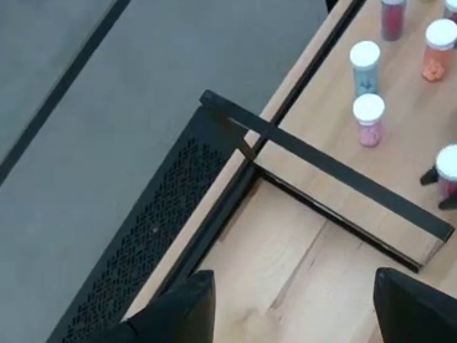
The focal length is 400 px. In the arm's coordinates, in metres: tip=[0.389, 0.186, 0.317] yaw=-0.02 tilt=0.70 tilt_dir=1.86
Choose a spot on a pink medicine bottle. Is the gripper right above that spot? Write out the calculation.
Pink medicine bottle: pixel (368, 106)
Spot straight below the gripper: (349, 332)
Gap right in the picture ≈ 0.033 m
Gap up in the picture ≈ 0.183 m
Picture right, in the arm's axes = (cos(yaw), sin(yaw)) = (cos(-0.02), sin(-0.02)) = (1.000, -0.020)
Picture up, in the arm's axes = (-sin(yaw), cos(yaw)) = (0.020, 1.000)
Move = gap right × picture right + gap up × picture up = 0.033 × (1.000, -0.020) + 0.183 × (0.020, 1.000) = (0.037, 0.182) m
Target = tip + move = (0.389, 0.186) + (0.037, 0.182) = (0.426, 0.368) m
Distance to move = √(0.037² + 0.182²) = 0.186 m
Lined up (within 0.02 m)? 0.186 ≥ 0.02, so no
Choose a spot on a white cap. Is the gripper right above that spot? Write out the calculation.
White cap: pixel (456, 159)
Spot straight below the gripper: (349, 332)
Gap right in the picture ≈ 0.091 m
Gap up in the picture ≈ 0.115 m
Picture right, in the arm's axes = (cos(yaw), sin(yaw)) = (cos(-0.02), sin(-0.02)) = (1.000, -0.020)
Picture up, in the arm's axes = (-sin(yaw), cos(yaw)) = (0.020, 1.000)
Move = gap right × picture right + gap up × picture up = 0.091 × (1.000, -0.020) + 0.115 × (0.020, 1.000) = (0.093, 0.113) m
Target = tip + move = (0.389, 0.186) + (0.093, 0.113) = (0.482, 0.299) m
Distance to move = √(0.093² + 0.113²) = 0.146 m
Lined up (within 0.02 m)? 0.146 ≥ 0.02, so no
